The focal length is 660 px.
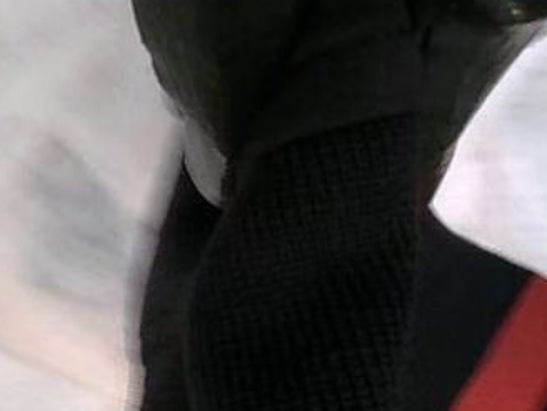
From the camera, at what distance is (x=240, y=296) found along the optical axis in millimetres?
60

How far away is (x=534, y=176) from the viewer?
0.835 meters

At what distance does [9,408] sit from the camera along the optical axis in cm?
80.7

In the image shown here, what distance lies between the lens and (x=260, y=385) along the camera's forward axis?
0.189ft

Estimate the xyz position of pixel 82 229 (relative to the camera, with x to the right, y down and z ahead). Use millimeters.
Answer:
(-219, 28, 764)

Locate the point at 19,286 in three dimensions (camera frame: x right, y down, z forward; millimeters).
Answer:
(-297, 95, 770)

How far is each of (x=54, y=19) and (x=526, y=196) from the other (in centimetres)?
59.0

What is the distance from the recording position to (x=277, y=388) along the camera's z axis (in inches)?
2.25

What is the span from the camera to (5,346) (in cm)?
78.8

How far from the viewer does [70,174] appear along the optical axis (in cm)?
74.9

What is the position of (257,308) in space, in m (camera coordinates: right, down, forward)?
(-0.001, 0.009, 0.060)

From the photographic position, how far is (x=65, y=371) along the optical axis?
804mm

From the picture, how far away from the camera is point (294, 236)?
0.194ft

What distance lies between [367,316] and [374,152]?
0.048 ft
